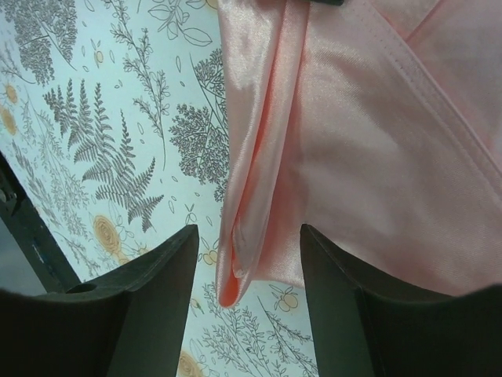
The glossy pink cloth at <365, 104> — how far ahead of the fingertips along the approach axis?
A) 3.1 centimeters
B) 0.4 centimeters
C) 0.8 centimeters
D) 1.6 centimeters
A) 3.1 centimeters
Which way to the glossy pink cloth at <365, 104> from the tool tip, left or right?
A) right
B) left
A) right
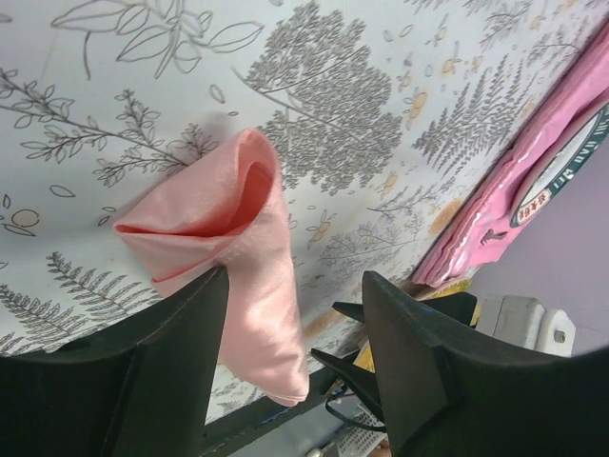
The glossy pink cloth at <216, 213> — how far ahead of the fingertips along the approach axis?
1.5 centimeters
Which way to the glossy pink cloth at <216, 213> from the tool tip, left or right?
A) right
B) left
B) left
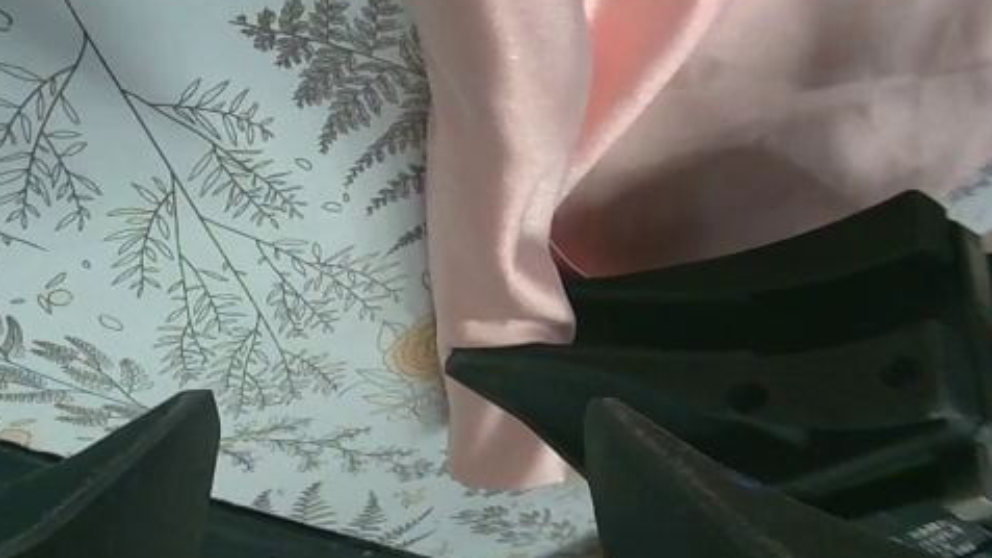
The glossy pink cloth at <839, 75> — how far ahead of the fingertips along the approach axis?
A) 6.1 centimeters
B) 10.7 centimeters
B) 10.7 centimeters
Which way to the glossy pink cloth at <839, 75> from the tool tip, left or right?
A) left
B) right
B) right
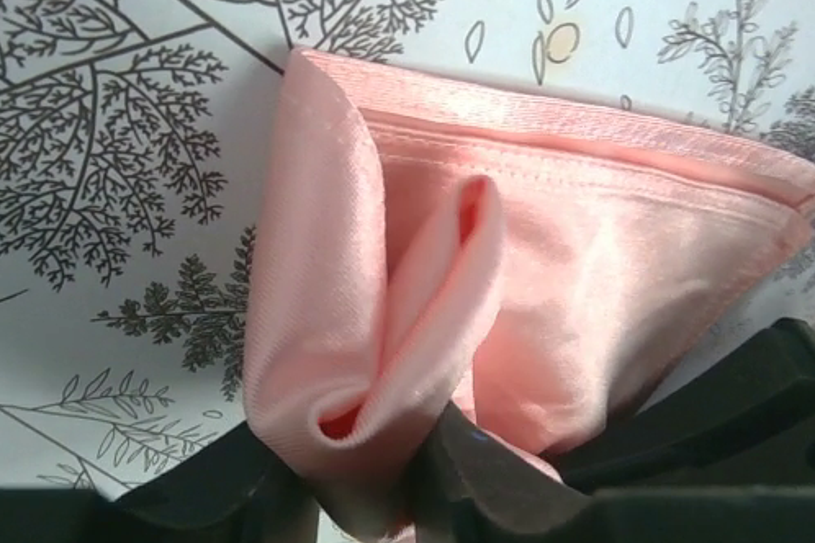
The salmon-pink satin napkin at <475, 213> — how far ahead of the fingertips along the approach axis?
1.1 centimeters
Which way to the salmon-pink satin napkin at <475, 213> from the tool tip, left or right?
A) left
B) right
B) right
